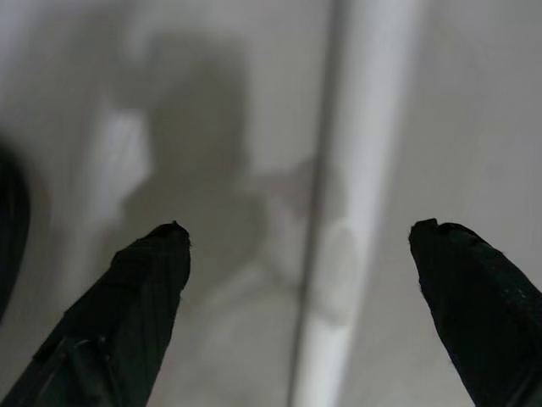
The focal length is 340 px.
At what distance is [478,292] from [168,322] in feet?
0.238

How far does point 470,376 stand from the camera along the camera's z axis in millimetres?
75

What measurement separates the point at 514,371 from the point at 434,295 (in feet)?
0.095

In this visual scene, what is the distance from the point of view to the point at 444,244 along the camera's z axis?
0.286ft

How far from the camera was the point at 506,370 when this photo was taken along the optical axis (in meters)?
0.065

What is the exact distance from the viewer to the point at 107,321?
61mm

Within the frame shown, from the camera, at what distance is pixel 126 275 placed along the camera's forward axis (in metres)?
0.073

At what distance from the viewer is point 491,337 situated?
0.069 meters

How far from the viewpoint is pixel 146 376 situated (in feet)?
0.245

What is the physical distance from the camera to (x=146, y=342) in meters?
0.073

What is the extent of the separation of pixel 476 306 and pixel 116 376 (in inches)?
2.90

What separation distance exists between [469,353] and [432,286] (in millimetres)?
20

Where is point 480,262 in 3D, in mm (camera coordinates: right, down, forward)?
(46, 13, 75)

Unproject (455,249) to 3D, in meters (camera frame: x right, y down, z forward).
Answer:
(0.045, 0.012, 0.082)

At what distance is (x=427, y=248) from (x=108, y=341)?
81 millimetres

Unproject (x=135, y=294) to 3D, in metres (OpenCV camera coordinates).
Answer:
(-0.026, 0.018, 0.068)

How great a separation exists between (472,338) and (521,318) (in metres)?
0.015

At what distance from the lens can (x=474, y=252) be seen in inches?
3.07
